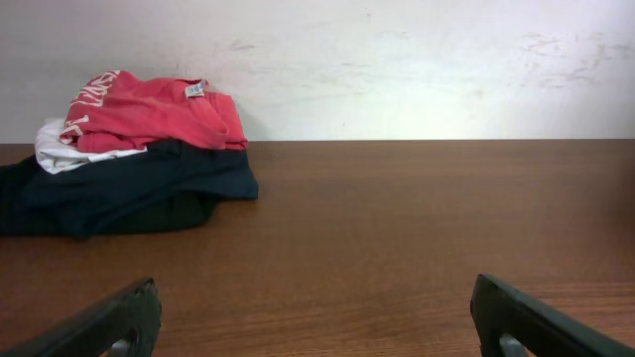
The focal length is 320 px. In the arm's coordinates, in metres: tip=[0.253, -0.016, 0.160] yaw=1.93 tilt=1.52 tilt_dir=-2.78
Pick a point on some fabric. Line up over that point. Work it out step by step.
Fabric: pixel (89, 198)
Going straight down, the gripper lands: below the picture
Offset right in the picture ≈ -0.244 m
Offset up in the picture ≈ 0.224 m
Picture right, in the arm's axes = (cos(yaw), sin(yaw)) = (cos(1.93), sin(1.93)) = (-0.352, 0.936)
Picture up, in the arm's axes = (-sin(yaw), cos(yaw)) = (-0.936, -0.352)
Move = offset right × picture right + offset up × picture up = -0.244 × (-0.352, 0.936) + 0.224 × (-0.936, -0.352) = (-0.124, -0.307) m
New position = tip + move = (0.253, -0.016) + (-0.124, -0.307) = (0.129, -0.323) m
Distance to move = √((-0.124)² + (-0.307)²) = 0.331 m
Lined up already (within 0.02 m)? 0.331 ≥ 0.02, so no
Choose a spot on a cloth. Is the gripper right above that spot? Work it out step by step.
Cloth: pixel (129, 112)
Going straight down, the gripper lands: below the picture
Offset right in the picture ≈ -0.231 m
Offset up in the picture ≈ 0.314 m
Picture right, in the arm's axes = (cos(yaw), sin(yaw)) = (cos(1.93), sin(1.93)) = (-0.352, 0.936)
Picture up, in the arm's axes = (-sin(yaw), cos(yaw)) = (-0.936, -0.352)
Move = offset right × picture right + offset up × picture up = -0.231 × (-0.352, 0.936) + 0.314 × (-0.936, -0.352) = (-0.213, -0.327) m
New position = tip + move = (0.253, -0.016) + (-0.213, -0.327) = (0.040, -0.343) m
Distance to move = √((-0.213)² + (-0.327)²) = 0.390 m
Lined up (within 0.02 m)? 0.390 ≥ 0.02, so no
